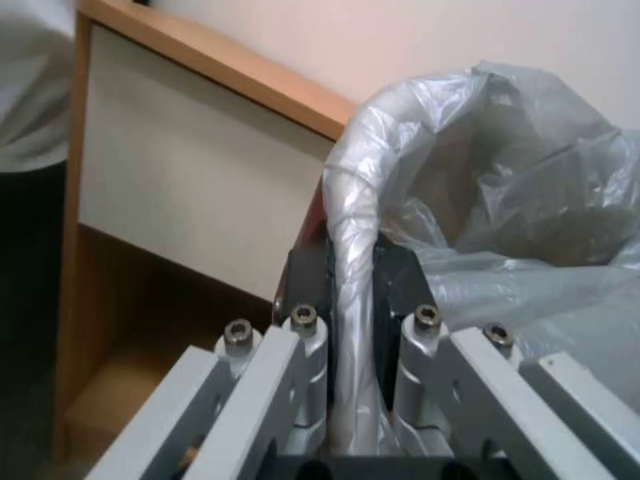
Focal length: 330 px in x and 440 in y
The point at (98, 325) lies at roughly 431 mm from the camera.
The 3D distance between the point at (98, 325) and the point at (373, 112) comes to 455 mm.
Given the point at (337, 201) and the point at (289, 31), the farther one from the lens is the point at (289, 31).
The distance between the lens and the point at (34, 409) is 448 mm.
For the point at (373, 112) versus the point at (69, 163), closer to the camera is the point at (373, 112).
